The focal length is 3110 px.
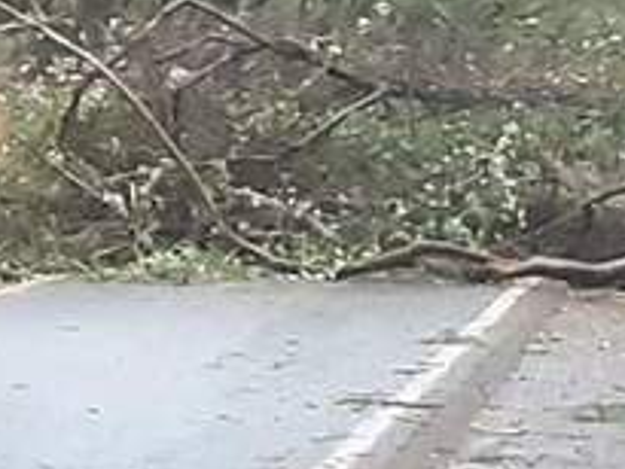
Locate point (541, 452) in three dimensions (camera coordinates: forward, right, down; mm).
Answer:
(14142, 1040, 991)

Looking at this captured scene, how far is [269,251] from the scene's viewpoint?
24.9m

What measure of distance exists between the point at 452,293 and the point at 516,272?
0.77 meters

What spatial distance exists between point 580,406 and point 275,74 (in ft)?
32.0

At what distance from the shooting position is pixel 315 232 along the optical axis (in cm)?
2511

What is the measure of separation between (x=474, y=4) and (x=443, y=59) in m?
6.55

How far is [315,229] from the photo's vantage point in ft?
82.3

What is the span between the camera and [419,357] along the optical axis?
1780 cm

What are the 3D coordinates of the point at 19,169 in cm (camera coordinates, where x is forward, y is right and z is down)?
(2532, -238, -53)

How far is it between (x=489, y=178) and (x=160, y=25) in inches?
122

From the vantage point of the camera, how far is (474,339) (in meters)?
18.9

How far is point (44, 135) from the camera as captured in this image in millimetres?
24921

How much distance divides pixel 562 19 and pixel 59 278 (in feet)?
29.5

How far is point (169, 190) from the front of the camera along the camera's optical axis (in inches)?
995

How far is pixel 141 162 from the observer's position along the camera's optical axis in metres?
25.2

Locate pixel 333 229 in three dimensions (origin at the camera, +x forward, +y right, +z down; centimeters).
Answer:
(2513, 17, -4)

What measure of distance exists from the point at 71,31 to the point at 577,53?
442 cm

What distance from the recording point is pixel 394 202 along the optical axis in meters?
25.2
